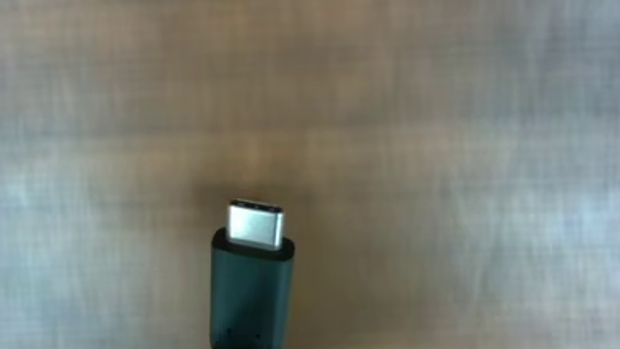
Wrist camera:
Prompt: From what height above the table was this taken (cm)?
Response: 6.8 cm

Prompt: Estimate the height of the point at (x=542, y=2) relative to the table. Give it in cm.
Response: 0.0 cm

